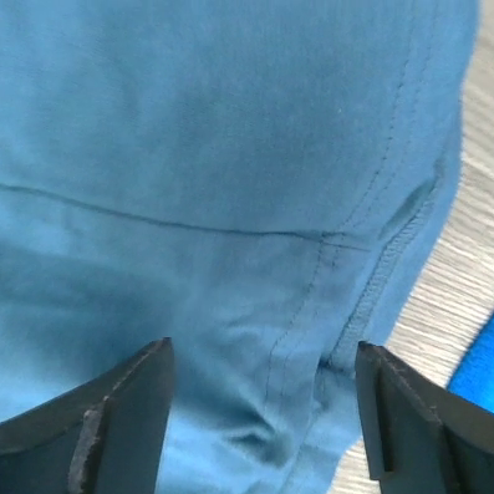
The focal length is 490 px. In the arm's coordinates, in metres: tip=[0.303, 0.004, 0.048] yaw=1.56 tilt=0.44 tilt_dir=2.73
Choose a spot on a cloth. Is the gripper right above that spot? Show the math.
Cloth: at (112, 174)
Going straight down, the gripper lands at: (255, 317)
Error right in the image ≈ -0.039 m
Error up in the image ≈ 0.055 m
Image right, in the arm's axes = (cos(yaw), sin(yaw)) = (cos(1.56), sin(1.56)) = (0.011, 1.000)
Image up, in the arm's axes = (-sin(yaw), cos(yaw)) = (-1.000, 0.011)
Move = error right × image right + error up × image up = -0.039 × (0.011, 1.000) + 0.055 × (-1.000, 0.011) = (-0.055, -0.038) m
New position = tip + move = (0.303, 0.004) + (-0.055, -0.038) = (0.248, -0.034) m
Distance to move = √((-0.055)² + (-0.038)²) = 0.067 m
Lined up (within 0.02 m)? 0.067 ≥ 0.02, so no
